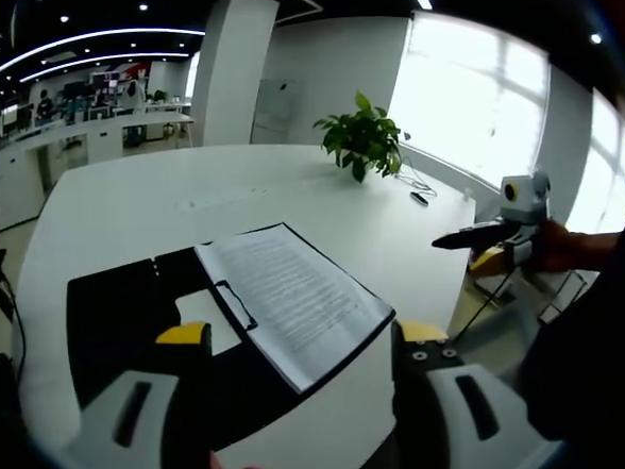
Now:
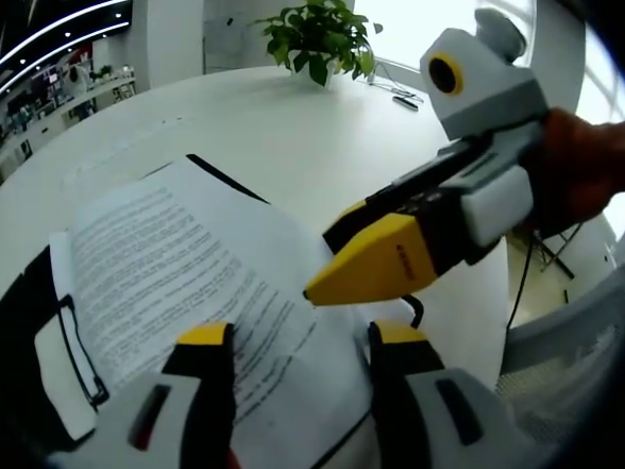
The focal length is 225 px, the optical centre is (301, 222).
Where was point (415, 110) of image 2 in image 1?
[425, 206]
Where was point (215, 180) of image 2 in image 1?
[304, 242]
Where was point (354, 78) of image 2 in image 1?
[383, 176]
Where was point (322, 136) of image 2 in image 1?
[358, 226]
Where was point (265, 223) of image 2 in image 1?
[332, 266]
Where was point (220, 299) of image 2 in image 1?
[317, 290]
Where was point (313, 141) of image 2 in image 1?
[352, 228]
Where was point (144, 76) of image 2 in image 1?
[202, 119]
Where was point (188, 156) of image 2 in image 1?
[283, 224]
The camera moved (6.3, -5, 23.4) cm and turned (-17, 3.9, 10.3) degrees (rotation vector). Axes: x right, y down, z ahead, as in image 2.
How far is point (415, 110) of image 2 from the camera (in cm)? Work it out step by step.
Match in image 1: (425, 206)
Lens distortion: too large to triangulate
Depth by eye ≈ 64.1 cm
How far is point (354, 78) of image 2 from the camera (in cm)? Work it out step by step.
Match in image 1: (383, 176)
Lens distortion: too large to triangulate
Depth by eye ≈ 64.8 cm
